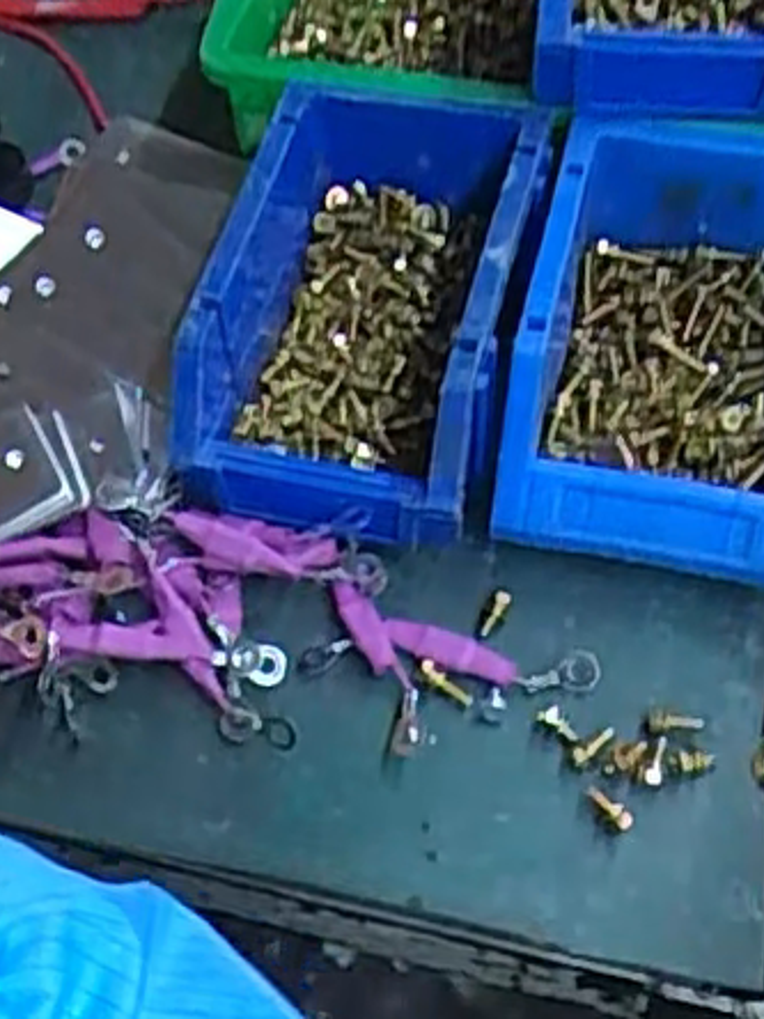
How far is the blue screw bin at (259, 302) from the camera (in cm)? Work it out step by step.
Edge pixels: (400, 96), (296, 525)
True size ≈ 16.0 cm
Apparent size = sqrt((400 - 296)^2 + (525 - 96)^2) = 441 px
Focal length ≈ 1290 px
Distance from the camera = focal length * true size / apparent size = 1290 * 16.0 / 441 = 46.8 cm
